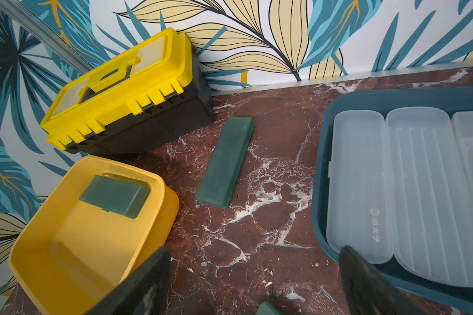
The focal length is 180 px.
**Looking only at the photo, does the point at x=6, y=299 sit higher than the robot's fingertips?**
No.

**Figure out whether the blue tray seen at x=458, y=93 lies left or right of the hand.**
Right!

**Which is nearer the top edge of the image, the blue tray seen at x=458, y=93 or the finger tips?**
The blue tray seen at x=458, y=93 is nearer the top of the image than the finger tips.

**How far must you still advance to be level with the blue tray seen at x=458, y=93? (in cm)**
19.9 cm more.

